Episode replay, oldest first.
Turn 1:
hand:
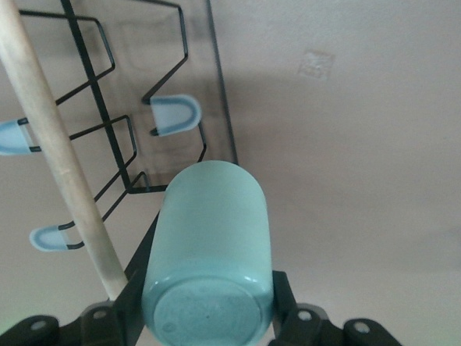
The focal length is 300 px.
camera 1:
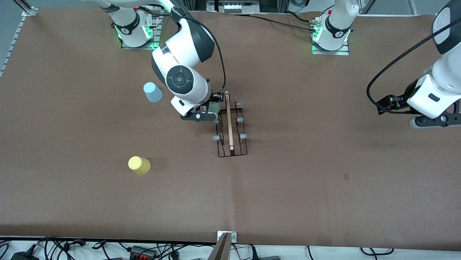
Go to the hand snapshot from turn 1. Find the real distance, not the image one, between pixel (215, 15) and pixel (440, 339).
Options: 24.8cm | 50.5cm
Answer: 50.5cm
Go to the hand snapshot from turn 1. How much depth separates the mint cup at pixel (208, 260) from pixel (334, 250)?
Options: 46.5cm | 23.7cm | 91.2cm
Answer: 23.7cm
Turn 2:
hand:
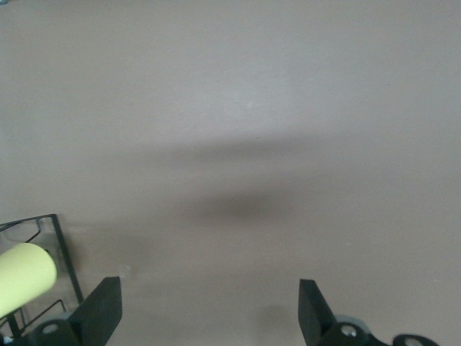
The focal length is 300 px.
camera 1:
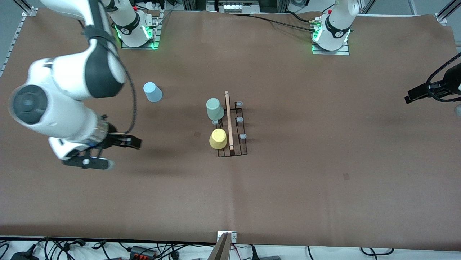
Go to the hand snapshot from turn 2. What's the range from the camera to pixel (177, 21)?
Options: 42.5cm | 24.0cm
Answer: 42.5cm
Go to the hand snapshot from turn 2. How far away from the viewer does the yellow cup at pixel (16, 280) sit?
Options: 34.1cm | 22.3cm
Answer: 34.1cm
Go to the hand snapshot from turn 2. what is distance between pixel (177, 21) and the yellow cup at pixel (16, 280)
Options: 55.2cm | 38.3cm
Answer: 38.3cm
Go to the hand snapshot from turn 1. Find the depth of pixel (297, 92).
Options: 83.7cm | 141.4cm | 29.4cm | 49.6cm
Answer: 29.4cm
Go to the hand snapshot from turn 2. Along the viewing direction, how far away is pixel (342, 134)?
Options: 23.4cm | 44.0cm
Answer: 44.0cm
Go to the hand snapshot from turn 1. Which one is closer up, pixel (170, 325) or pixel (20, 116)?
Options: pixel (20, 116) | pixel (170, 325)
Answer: pixel (170, 325)
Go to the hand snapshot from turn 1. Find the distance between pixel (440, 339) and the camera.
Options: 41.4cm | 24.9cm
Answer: 41.4cm
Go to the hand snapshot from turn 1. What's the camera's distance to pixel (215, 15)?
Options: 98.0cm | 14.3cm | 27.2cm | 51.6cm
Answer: 27.2cm
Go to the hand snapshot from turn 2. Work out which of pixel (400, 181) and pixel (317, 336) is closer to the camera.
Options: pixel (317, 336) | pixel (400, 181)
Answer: pixel (317, 336)
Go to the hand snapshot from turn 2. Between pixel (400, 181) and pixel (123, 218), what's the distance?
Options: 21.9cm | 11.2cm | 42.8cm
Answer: 42.8cm
